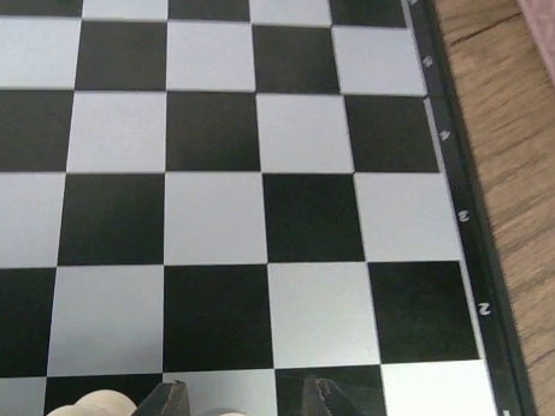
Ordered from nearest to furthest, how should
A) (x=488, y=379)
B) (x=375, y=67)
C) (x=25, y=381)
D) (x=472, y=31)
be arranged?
(x=25, y=381)
(x=488, y=379)
(x=375, y=67)
(x=472, y=31)

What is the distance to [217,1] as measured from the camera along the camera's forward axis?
18.6 centimetres

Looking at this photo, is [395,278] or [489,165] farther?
[489,165]

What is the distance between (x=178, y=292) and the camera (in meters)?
0.14

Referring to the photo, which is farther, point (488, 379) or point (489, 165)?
point (489, 165)

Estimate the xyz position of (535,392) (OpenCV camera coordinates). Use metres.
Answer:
(0.085, 0.061, 0.157)

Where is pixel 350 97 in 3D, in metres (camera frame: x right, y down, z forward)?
(0.026, -0.040, 0.176)

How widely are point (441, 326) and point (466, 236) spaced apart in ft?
0.11

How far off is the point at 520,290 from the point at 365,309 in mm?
66

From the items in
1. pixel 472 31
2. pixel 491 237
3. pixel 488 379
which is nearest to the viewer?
pixel 488 379

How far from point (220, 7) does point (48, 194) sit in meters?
0.10

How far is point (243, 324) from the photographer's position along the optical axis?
0.446 ft

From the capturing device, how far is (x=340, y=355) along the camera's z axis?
13.7 centimetres

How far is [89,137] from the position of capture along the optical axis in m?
0.15

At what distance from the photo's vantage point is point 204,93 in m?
0.17

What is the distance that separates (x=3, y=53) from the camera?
16.3 centimetres

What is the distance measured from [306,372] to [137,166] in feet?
0.27

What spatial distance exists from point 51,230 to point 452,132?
14.1 cm

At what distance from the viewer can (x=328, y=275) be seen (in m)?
0.15

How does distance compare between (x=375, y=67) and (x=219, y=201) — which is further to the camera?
(x=375, y=67)

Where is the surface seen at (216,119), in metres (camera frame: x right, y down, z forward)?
(-0.021, -0.030, 0.164)

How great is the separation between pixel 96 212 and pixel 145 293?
0.03 metres

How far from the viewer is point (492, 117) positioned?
203 mm
